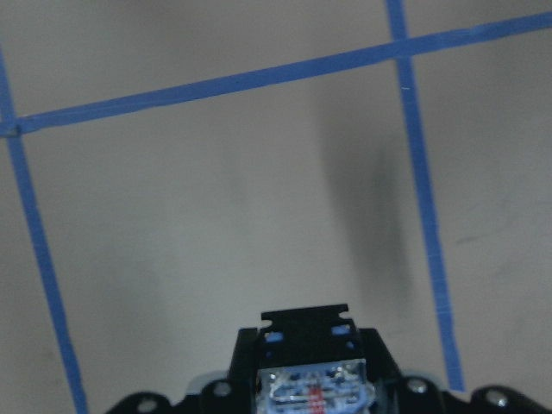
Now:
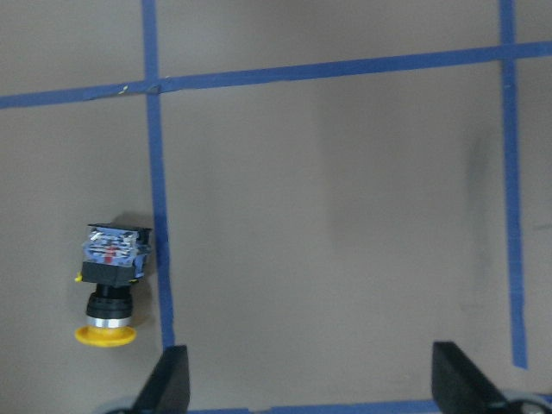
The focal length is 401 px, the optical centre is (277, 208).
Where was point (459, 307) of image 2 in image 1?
[383, 338]
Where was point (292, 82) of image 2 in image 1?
[167, 109]
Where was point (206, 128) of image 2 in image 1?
[77, 172]
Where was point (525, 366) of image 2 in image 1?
[462, 393]
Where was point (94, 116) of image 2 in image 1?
out of view
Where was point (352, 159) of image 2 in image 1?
[245, 189]
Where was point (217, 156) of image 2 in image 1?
[94, 203]
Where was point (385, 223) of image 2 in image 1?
[292, 256]
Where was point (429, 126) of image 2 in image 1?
[326, 142]
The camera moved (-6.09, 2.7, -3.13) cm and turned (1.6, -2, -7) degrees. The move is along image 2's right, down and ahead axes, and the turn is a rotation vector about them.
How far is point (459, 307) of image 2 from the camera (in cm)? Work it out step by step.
Same point in image 1: (383, 338)
Lens distortion: small
Corrected for the turn = (383, 338) rotated by (-1.6, 2, 7) degrees = (382, 365)
Shift in x = 382 - 459 = -77 px
Pixels from centre = 382 - 277 = 105 px
Depth = (focal length * move right - pixels from centre * move ahead) / shift = (401 * (-6.09) - 105 * (-3.13)) / (-77) = (-2442.09 - (-328.65)) / (-77) = -2113.44 / (-77) = 27.4 cm
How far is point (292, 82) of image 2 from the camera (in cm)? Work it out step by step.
Same point in image 1: (167, 109)
Lens distortion: small
Corrected for the turn = (167, 109) rotated by (-1.6, 2, 7) degrees = (195, 110)
Shift in x = 195 - 292 = -97 px
Pixels from centre = 195 - 277 = -82 px
Depth = (focal length * move right - pixels from centre * move ahead) / shift = (401 * (-6.09) - (-82) * (-3.13)) / (-97) = (-2442.09 - 256.66) / (-97) = -2698.75 / (-97) = 27.8 cm
